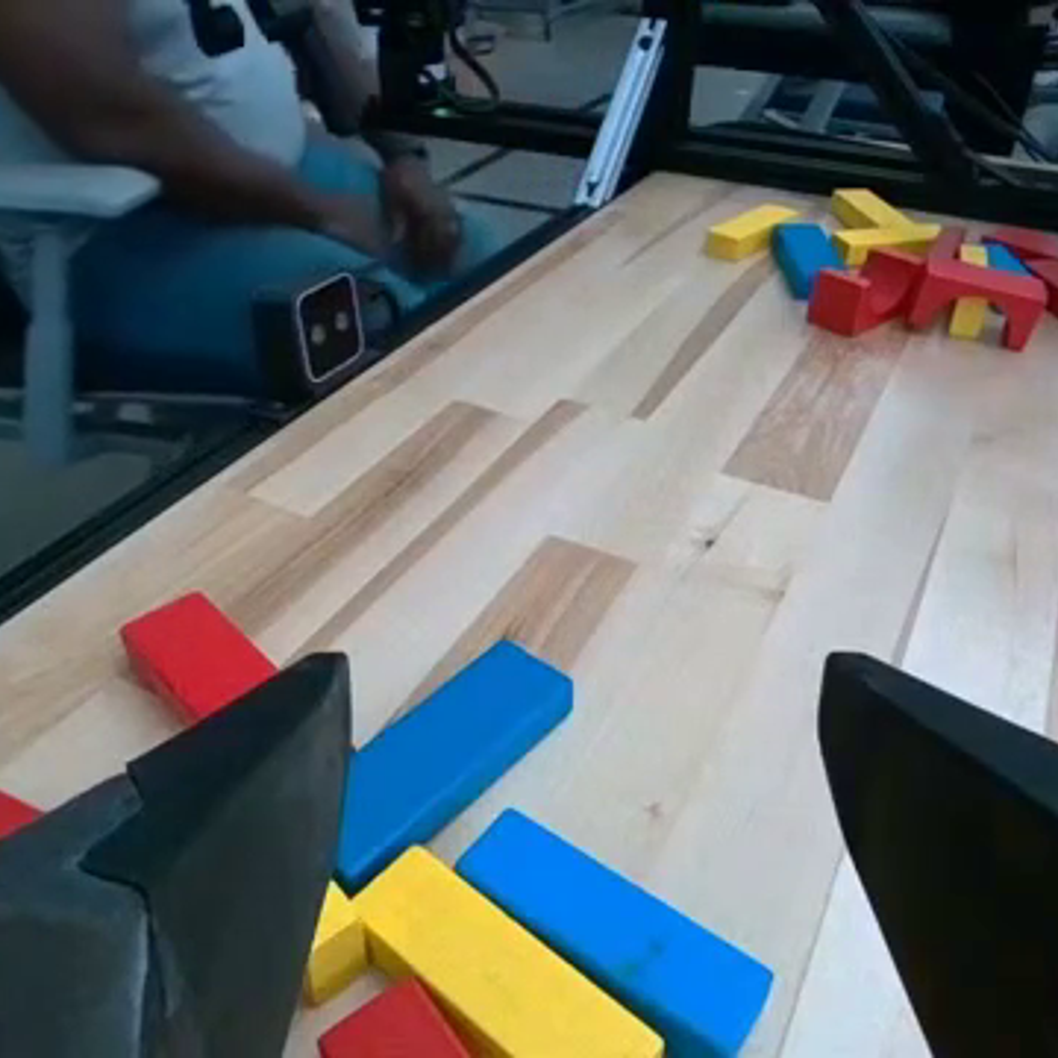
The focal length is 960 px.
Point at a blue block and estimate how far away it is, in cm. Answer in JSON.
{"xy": [442, 753], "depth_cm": 26.5}
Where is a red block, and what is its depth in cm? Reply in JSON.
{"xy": [201, 662], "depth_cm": 29.2}
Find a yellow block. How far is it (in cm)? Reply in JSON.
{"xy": [527, 1009], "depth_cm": 20.6}
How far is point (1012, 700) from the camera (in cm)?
29.9
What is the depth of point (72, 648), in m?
0.32
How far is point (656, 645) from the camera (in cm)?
32.0
